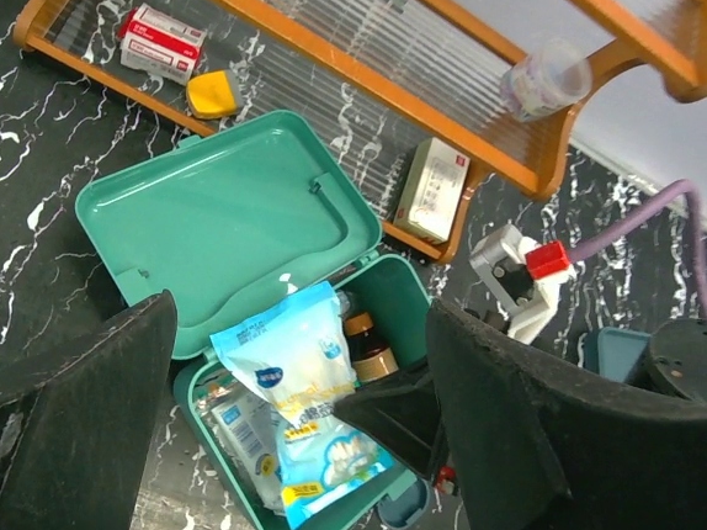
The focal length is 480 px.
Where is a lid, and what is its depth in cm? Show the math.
Pixel: (240, 218)
Edge pixels: (117, 284), (331, 157)
Size in pixels = √((331 - 117)² + (284 - 157)²) = 249 px
Actual size ≈ 21.5 cm
Depth = focal length · actual size / size in pixels = 480 · 21.5 / 249 = 41.4 cm
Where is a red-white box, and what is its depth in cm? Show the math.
Pixel: (160, 46)
Edge pixels: (121, 28), (196, 63)
Size in pixels = √((196 - 121)² + (63 - 28)²) = 83 px
Actual size ≈ 7.6 cm
Depth = focal length · actual size / size in pixels = 480 · 7.6 / 83 = 44.0 cm
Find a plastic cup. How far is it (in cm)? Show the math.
Pixel: (552, 78)
Edge pixels: (527, 56), (562, 107)
Size in pixels = √((562 - 527)² + (107 - 56)²) = 62 px
Actual size ≈ 5.6 cm
Depth = focal length · actual size / size in pixels = 480 · 5.6 / 62 = 43.4 cm
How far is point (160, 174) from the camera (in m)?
0.404
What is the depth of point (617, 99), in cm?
66.5
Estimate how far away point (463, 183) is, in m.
0.564
